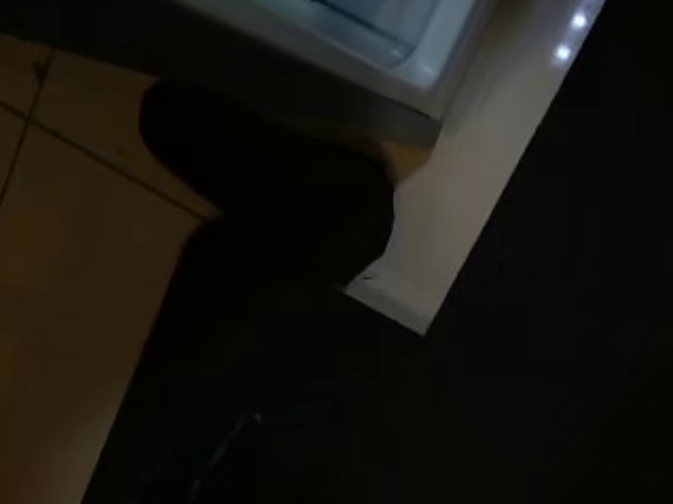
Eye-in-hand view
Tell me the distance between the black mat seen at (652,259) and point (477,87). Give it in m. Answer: 0.174 m
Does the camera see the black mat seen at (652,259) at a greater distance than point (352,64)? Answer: Yes
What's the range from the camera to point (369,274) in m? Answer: 0.666 m
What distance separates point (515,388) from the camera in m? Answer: 0.631 m
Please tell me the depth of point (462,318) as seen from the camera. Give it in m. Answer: 0.642 m
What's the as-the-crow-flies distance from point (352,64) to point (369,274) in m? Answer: 0.259 m
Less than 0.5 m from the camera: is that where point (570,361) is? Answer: No
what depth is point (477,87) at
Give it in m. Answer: 0.627 m
